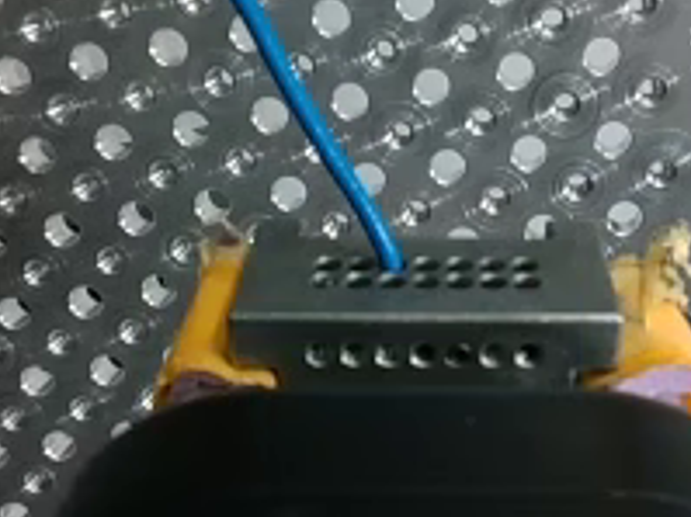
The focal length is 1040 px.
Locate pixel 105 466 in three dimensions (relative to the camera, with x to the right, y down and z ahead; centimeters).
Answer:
(-1.9, 1.6, 8.4)

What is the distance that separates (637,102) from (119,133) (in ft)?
0.414

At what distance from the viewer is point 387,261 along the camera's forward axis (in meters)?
0.124

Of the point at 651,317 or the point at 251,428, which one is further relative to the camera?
the point at 651,317

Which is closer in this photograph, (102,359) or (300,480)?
(300,480)

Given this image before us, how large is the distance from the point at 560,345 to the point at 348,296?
25 millimetres

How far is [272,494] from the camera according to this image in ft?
0.261

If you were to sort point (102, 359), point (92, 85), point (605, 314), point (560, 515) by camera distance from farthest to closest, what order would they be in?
point (102, 359), point (92, 85), point (605, 314), point (560, 515)

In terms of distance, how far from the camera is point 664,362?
4.62 inches

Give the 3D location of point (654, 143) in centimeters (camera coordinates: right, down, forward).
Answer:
(7.3, -2.7, 24.1)

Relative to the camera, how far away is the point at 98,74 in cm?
25.7

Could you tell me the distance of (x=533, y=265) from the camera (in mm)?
124

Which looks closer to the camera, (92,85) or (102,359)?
(92,85)

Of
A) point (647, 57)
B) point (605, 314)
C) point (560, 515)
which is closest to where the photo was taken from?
point (560, 515)

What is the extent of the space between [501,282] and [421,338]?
12mm

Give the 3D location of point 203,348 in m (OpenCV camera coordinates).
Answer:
(-0.016, 0.010, 0.123)

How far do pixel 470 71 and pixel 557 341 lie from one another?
136 mm

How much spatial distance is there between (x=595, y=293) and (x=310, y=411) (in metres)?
0.046

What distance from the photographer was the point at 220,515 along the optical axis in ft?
0.257

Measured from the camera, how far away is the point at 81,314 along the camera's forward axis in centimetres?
28.1

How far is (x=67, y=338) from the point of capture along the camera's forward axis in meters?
0.284

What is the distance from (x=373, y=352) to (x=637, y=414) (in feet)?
0.133

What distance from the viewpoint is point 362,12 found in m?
0.241
